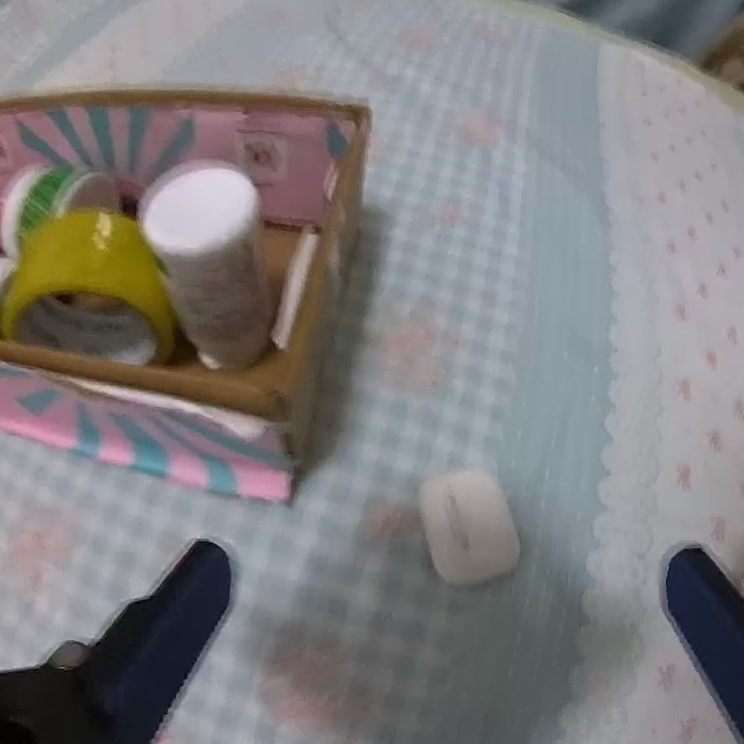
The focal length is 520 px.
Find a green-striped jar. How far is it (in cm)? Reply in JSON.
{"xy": [39, 202], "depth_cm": 21.3}
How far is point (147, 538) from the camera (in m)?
0.214
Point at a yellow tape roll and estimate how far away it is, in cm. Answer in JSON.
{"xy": [86, 286], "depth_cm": 18.1}
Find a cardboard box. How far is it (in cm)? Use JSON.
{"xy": [300, 358], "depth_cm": 17.8}
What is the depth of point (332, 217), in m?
0.199
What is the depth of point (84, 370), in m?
0.160
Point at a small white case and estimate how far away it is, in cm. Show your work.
Position in the image: (469, 527)
Opposite edges: (453, 471), (484, 583)
Apparent size = sqrt((484 - 453)**2 + (583 - 471)**2) = 116 px
Actual size ~ 5.7 cm
Distance from the camera = focal length * actual size / apparent size = 520 * 5.7 / 116 = 25.6 cm
